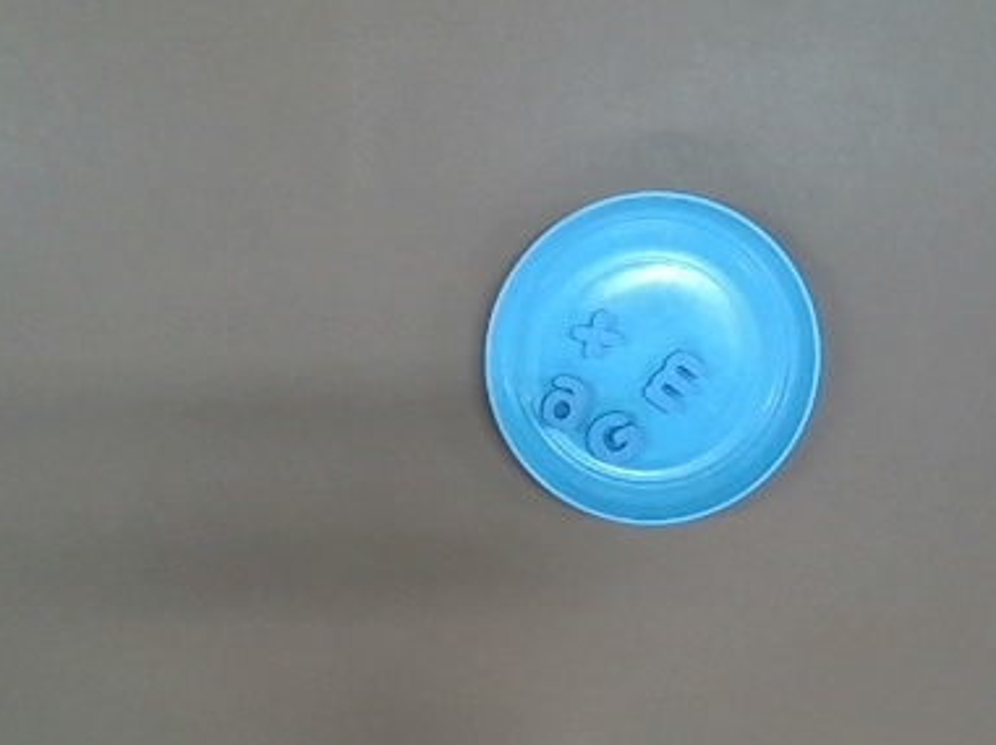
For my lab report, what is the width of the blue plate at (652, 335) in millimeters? 196 mm.
